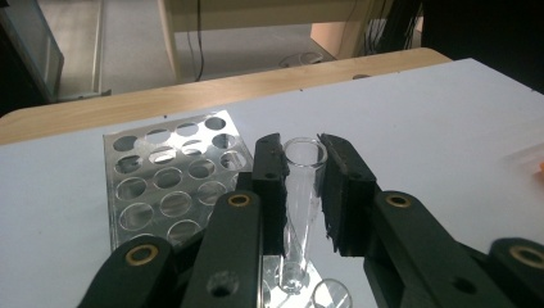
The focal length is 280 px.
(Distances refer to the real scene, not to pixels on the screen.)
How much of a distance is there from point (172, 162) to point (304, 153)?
0.434 ft

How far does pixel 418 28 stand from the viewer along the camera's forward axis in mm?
1415

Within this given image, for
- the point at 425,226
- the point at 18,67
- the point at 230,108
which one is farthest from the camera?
the point at 18,67

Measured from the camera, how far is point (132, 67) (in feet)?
5.847

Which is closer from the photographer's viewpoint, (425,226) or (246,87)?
(425,226)

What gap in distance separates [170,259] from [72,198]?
26.0 centimetres

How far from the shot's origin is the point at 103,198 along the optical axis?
263 mm

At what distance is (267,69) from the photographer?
184.1 centimetres

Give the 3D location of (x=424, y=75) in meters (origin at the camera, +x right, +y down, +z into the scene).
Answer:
(0.271, -0.141, 0.493)

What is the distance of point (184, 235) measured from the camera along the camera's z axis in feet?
0.529

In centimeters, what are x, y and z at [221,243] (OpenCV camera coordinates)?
(-1.1, 1.9, 5.9)

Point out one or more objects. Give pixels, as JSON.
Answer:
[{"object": "clear glass tube", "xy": [299, 205]}]

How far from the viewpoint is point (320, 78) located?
1.621 feet

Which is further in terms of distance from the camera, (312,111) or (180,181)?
(312,111)

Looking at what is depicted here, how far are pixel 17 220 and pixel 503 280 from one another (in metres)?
0.327

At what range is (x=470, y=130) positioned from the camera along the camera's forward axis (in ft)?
1.258

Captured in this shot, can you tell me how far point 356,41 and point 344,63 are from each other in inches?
54.36

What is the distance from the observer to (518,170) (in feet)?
1.090
